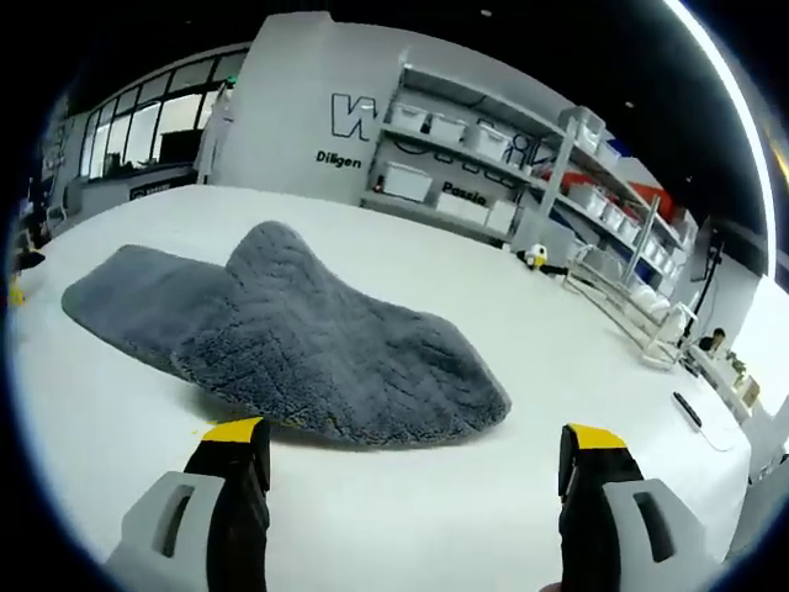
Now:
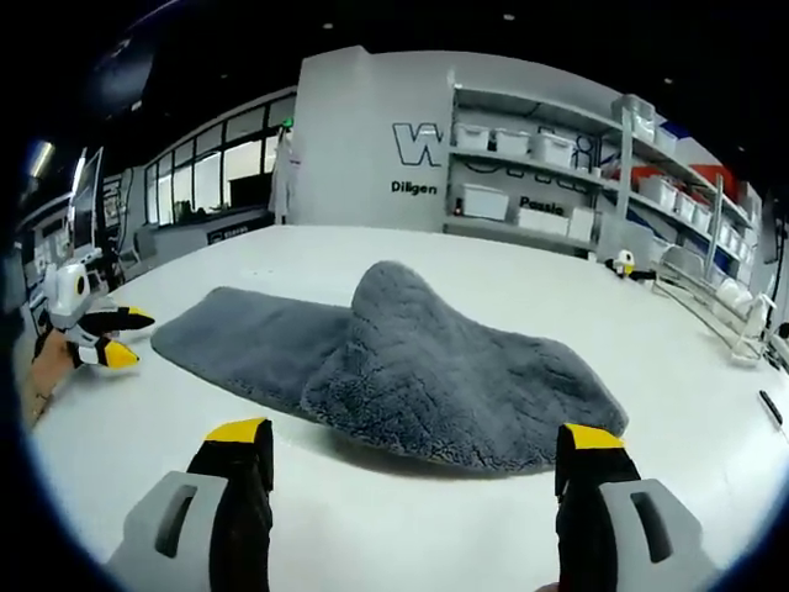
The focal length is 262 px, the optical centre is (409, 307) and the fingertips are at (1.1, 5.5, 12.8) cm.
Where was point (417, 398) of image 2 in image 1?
[272, 357]
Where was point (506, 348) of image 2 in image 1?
[386, 320]
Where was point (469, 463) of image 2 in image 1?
[324, 430]
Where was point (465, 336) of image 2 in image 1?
[343, 303]
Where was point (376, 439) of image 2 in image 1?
[232, 397]
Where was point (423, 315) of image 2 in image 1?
[297, 276]
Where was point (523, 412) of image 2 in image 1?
[391, 384]
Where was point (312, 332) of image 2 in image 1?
[199, 292]
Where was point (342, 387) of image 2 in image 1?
[202, 342]
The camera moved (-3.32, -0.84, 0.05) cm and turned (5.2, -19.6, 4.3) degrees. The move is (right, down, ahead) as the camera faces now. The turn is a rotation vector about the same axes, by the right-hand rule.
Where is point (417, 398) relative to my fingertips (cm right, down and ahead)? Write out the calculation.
Same point in image 1: (272, 357)
Lens distortion: too large to triangulate
Estimated depth: about 15.5 cm
Right of the camera: about 0.5 cm
Down from the camera: about 5.6 cm
Offset = (right, down, depth) - fingertips = (0.5, 5.6, 15.5) - (1.1, 5.5, 12.8) = (-0.6, 0.1, 2.7) cm
Between the fingers? no
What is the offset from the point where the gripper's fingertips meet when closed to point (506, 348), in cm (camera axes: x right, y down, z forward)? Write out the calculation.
Same point in image 1: (386, 320)
Lens distortion: too large to triangulate
Estimated depth: about 26.0 cm
Right of the camera: about 10.2 cm
Down from the camera: about 4.3 cm
Offset = (right, down, depth) - fingertips = (10.2, 4.3, 26.0) - (1.1, 5.5, 12.8) = (9.1, -1.2, 13.2) cm
Between the fingers? no
